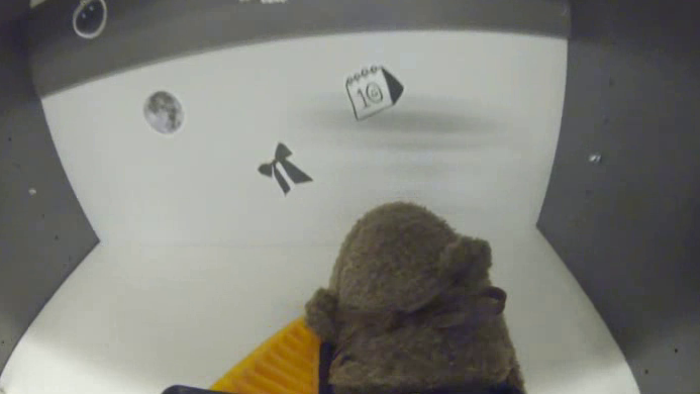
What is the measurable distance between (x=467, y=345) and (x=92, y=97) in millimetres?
339

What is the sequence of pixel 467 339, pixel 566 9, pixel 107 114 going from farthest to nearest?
pixel 107 114
pixel 566 9
pixel 467 339

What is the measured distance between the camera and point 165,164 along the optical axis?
25.4 centimetres

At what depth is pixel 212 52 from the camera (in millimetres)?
205

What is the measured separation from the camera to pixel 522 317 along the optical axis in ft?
0.673

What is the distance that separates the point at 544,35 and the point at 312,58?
7.39 inches

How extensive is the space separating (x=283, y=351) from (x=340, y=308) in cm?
2.9

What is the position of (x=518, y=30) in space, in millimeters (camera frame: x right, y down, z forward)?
(133, -143, 194)

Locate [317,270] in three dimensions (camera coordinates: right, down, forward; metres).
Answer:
(-0.028, 0.074, 0.278)

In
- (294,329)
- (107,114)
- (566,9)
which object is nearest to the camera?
(294,329)

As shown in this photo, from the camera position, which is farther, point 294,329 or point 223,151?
point 223,151

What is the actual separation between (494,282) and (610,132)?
16.4 cm

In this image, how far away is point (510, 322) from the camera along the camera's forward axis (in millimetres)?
205

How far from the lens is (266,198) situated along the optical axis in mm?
273

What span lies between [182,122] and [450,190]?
23.6 centimetres

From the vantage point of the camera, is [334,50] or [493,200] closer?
[334,50]

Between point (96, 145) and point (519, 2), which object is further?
point (96, 145)

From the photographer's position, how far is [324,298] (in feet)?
0.402

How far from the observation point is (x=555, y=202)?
10.11 inches

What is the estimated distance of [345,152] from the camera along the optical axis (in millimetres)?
251

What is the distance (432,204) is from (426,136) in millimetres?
70

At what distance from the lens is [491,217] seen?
0.939ft

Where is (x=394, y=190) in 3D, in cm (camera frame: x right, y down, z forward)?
(3.8, -0.6, 27.0)
